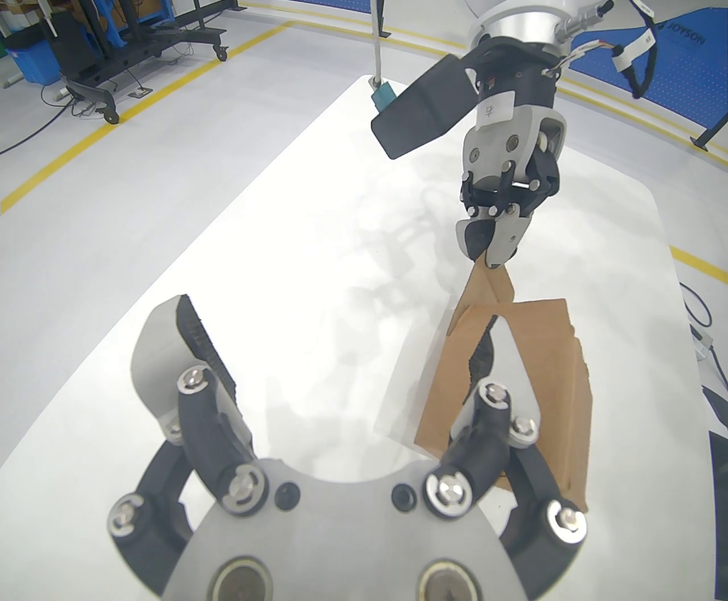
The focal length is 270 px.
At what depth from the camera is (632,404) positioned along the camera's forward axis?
0.252m

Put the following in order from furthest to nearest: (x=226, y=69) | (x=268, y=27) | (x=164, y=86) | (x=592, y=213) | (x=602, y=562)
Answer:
1. (x=268, y=27)
2. (x=226, y=69)
3. (x=164, y=86)
4. (x=592, y=213)
5. (x=602, y=562)

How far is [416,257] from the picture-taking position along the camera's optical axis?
12.20 inches

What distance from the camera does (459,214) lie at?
13.89 inches

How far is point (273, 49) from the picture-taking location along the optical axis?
6.635ft

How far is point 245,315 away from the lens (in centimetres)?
25.3

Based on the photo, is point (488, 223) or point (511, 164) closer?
point (511, 164)

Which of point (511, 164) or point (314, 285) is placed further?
point (314, 285)

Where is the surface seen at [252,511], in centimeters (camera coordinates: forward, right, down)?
(5.4, -1.9, 4.2)

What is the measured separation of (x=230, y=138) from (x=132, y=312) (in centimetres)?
152.0

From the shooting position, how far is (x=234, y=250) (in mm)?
288

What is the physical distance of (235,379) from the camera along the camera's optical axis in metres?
0.223

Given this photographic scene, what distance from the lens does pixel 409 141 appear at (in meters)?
0.172

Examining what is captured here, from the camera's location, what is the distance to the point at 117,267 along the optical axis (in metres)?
0.974

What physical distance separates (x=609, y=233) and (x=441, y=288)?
1.018 feet

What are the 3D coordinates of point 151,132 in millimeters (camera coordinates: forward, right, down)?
(1392, -1061, -932)

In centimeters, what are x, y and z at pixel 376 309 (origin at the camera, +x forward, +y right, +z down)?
(27.1, 2.8, 0.4)

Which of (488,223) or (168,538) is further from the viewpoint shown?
(488,223)

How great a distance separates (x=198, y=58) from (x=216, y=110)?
0.848 m

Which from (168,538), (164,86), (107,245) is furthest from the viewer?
(164,86)

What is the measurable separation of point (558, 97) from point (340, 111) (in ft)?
8.843

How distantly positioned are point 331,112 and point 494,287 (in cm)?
39.4

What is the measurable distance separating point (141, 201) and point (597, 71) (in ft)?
10.737
